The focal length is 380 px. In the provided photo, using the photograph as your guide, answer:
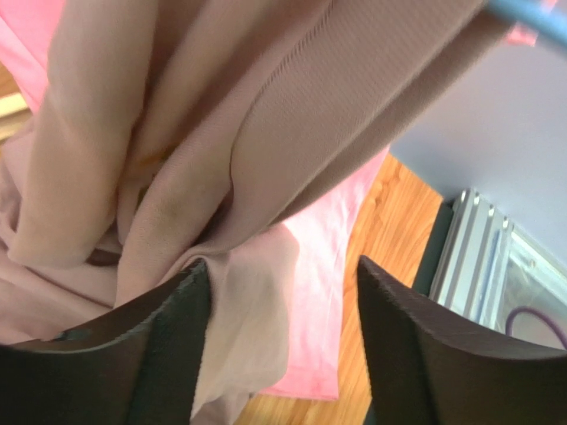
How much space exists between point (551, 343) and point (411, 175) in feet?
0.990

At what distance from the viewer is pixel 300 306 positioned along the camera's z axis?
1.212ft

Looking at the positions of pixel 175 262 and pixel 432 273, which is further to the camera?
pixel 432 273

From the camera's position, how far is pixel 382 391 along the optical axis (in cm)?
10.9

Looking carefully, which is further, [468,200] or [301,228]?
[468,200]

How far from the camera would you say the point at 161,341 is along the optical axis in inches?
3.47

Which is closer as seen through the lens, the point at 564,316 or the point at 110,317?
the point at 110,317

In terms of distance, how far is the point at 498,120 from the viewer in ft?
1.505

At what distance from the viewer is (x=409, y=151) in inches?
21.86

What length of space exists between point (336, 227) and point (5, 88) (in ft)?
1.100

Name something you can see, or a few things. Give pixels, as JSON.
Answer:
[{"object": "taupe t-shirt", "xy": [258, 115]}]

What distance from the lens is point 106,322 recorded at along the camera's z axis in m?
0.084

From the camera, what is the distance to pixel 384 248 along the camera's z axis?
45.1 centimetres

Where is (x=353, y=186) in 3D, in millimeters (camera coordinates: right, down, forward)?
(73, -27, 402)

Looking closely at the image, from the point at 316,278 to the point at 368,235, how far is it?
0.318 ft

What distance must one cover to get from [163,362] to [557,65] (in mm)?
463

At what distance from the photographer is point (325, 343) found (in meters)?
0.371

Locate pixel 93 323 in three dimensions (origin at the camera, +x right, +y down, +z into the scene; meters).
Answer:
(-0.041, 0.024, 0.083)
